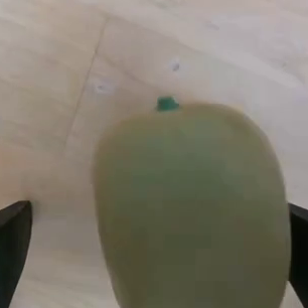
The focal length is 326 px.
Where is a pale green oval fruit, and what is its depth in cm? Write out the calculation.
Position in the image: (189, 206)
Opposite edges: (98, 219), (289, 219)
Apparent size = 289 - 98 = 191 px
True size ≈ 4.9 cm
Depth = focal length * true size / apparent size = 326 * 4.9 / 191 = 8.4 cm
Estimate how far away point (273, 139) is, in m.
0.114
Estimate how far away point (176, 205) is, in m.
0.079
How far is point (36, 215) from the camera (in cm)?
11.4
